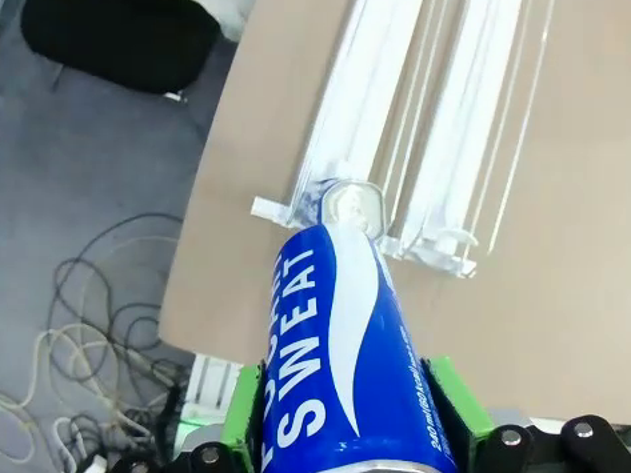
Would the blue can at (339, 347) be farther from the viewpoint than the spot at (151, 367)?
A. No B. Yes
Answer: A
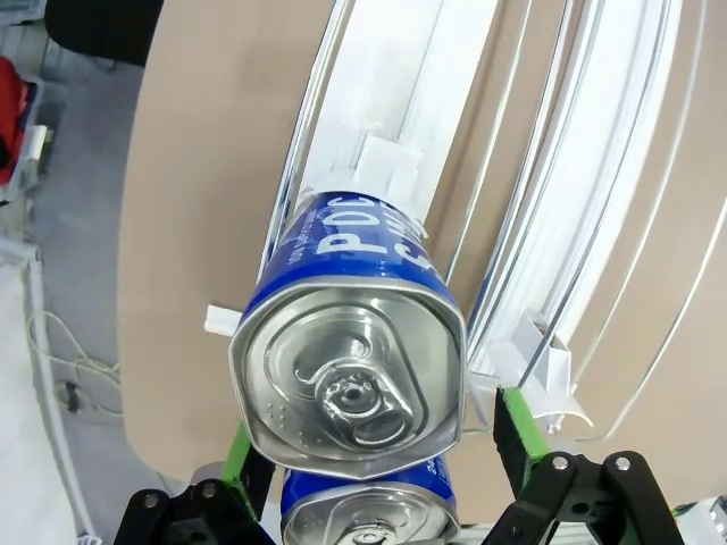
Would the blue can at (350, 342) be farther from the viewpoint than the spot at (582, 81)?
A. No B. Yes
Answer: A
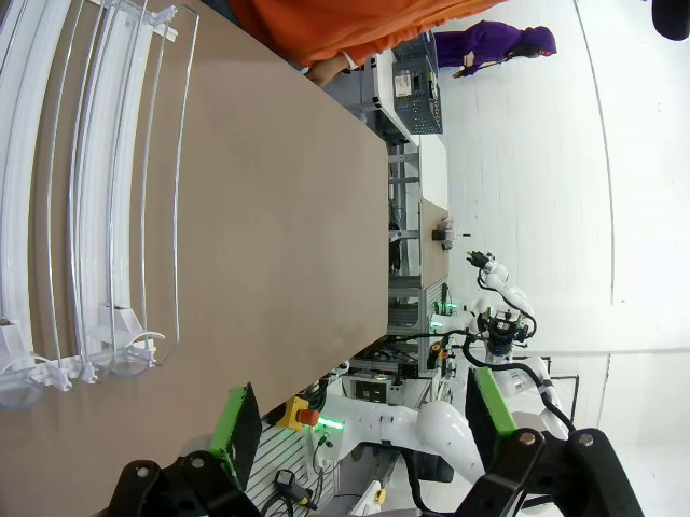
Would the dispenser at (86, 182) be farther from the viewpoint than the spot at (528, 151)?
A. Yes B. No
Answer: B
